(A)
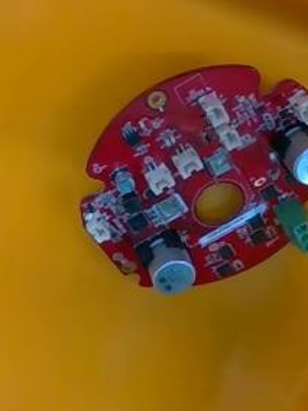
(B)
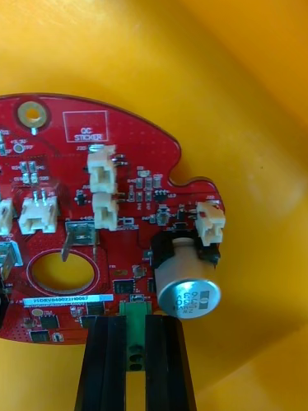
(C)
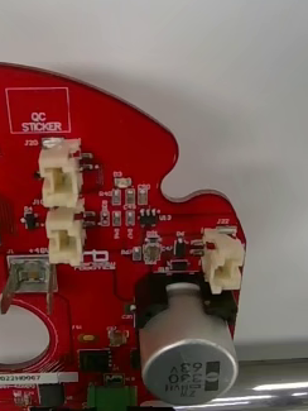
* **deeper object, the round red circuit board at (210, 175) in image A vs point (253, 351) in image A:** Point (253, 351) in image A.
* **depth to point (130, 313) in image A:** 24.0 centimeters.
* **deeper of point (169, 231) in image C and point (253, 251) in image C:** Point (253, 251) in image C.
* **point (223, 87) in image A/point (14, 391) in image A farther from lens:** Point (14, 391) in image A.
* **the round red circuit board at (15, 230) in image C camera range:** 9.8 centimeters.
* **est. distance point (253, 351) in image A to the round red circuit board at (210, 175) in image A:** 9.6 centimeters.
